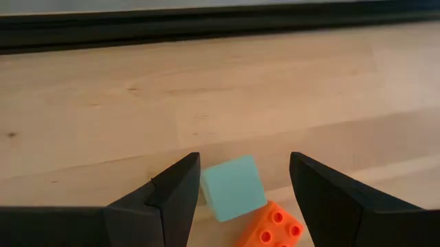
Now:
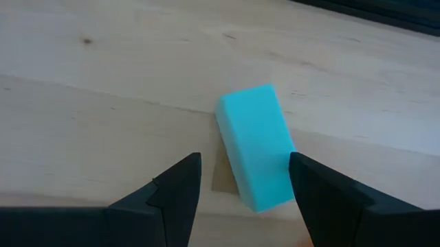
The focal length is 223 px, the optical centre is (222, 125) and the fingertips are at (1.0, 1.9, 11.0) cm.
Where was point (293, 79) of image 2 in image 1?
[194, 106]
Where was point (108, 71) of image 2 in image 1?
[39, 153]
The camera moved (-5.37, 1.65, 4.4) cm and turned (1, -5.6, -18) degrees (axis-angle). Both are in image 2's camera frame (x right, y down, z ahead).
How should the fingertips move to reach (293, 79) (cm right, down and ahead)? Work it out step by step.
In image 1: (194, 106)
Lens distortion: small
Without the rotation = (194, 106) rotated by (-1, 5.6, 18) degrees = (222, 106)
Parallax in x = 222 - 293 = -71 px
Pixels from centre = 222 - 222 = 0 px
Depth = (focal length · move right - pixels from centre · move ahead) / parallax = (223 · (-5.37) - 0 · 4.4) / (-71) = (-1197.51 - 0) / (-71) = -1197.51 / (-71) = 16.9 cm
Right of the camera = (x - centre x) · depth / focal length = (293 - 222) · 16.9 / 223 = 5.4 cm
Down from the camera = (y - centre y) · depth / focal length = (79 - 125) · 16.9 / 223 = -3.5 cm
From the fingertips = (right, down, depth) - fingertips = (5.4, -3.5, 16.9) - (1.0, 1.9, 11.0) = (4.4, -5.4, 5.9) cm
Would closing now pinch that exact spot? no
